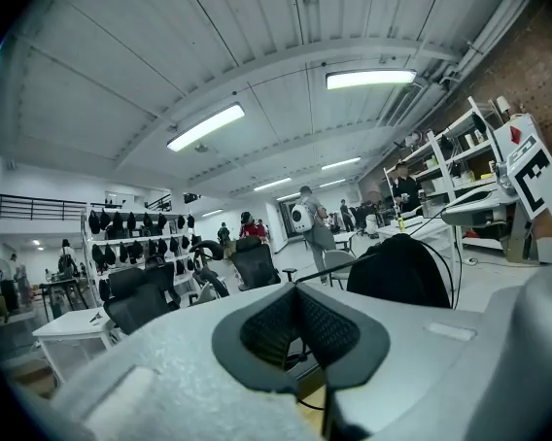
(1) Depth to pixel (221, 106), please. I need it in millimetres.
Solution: 1614
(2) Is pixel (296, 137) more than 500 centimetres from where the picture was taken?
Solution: nope
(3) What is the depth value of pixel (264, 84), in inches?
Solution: 55.6
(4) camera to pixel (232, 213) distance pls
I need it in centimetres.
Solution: 483.1
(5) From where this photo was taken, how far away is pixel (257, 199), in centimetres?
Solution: 476.9
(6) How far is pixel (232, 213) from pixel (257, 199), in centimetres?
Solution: 93.2
